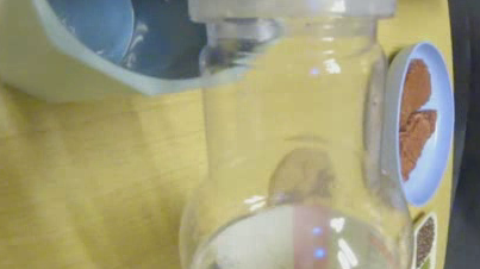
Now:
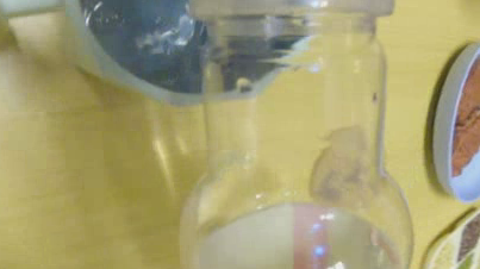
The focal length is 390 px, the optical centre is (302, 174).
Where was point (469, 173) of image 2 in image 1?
[416, 177]
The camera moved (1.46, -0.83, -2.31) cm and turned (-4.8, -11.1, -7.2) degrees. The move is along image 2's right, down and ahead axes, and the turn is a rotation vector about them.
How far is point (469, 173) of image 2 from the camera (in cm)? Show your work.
Same point in image 1: (416, 177)
Lens distortion: too large to triangulate
Estimated depth ≈ 45.1 cm
